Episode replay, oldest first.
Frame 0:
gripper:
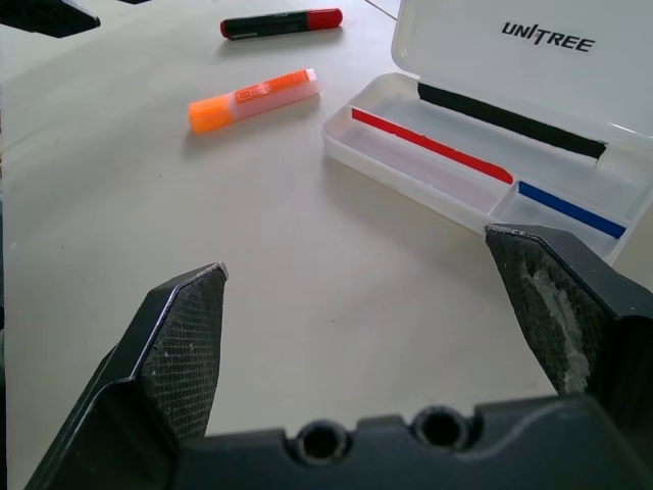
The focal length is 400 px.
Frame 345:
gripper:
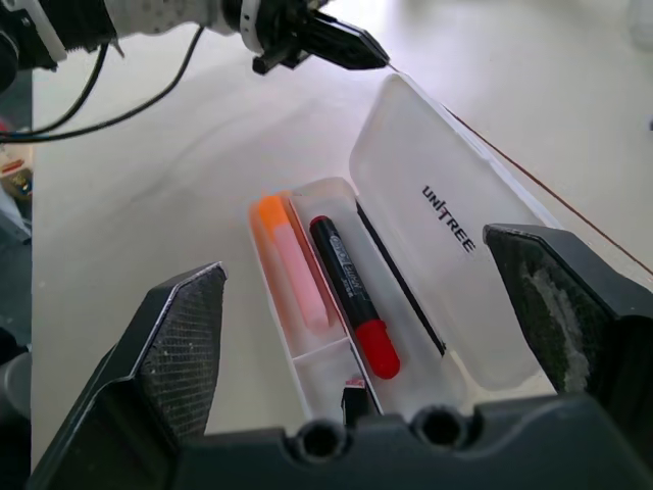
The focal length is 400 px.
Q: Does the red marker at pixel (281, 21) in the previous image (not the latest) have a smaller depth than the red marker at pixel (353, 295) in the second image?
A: no
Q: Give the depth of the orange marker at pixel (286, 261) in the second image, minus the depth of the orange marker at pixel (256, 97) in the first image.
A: -6.1 centimetres
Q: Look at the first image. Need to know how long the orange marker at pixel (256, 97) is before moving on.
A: approximately 10.9 centimetres
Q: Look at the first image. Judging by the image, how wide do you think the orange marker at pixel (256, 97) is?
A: approximately 2.2 centimetres
